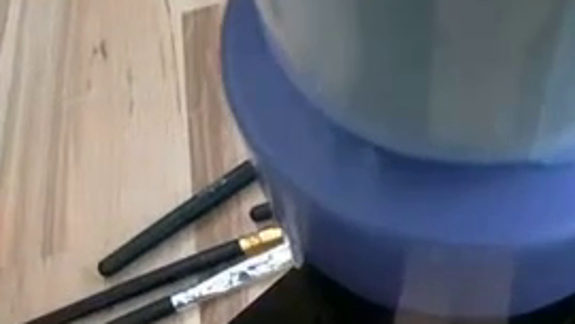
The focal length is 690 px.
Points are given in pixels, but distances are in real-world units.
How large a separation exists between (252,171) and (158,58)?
0.087m

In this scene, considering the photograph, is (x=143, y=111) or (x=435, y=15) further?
(x=143, y=111)

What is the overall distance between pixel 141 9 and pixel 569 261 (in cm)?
30.4

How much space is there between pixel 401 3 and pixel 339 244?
0.023m

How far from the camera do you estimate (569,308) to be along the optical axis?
0.068 m

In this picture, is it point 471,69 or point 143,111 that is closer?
point 471,69

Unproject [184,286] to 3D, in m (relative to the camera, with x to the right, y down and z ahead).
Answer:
(-0.033, 0.041, 0.234)

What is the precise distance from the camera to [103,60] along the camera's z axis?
12.46 inches

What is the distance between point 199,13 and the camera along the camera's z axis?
32.0 centimetres

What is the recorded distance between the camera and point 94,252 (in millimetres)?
253

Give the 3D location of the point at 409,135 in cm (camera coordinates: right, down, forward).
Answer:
(1.0, -0.2, 5.2)

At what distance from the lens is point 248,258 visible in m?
0.230

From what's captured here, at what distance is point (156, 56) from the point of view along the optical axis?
1.015ft

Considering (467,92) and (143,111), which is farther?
(143,111)

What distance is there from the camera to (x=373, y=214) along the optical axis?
2.11 inches

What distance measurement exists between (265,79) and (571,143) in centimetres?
2.5

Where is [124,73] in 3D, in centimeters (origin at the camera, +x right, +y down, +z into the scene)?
(-6.9, -3.8, 30.8)

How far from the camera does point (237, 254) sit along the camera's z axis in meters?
0.233

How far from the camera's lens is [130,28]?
0.326 metres
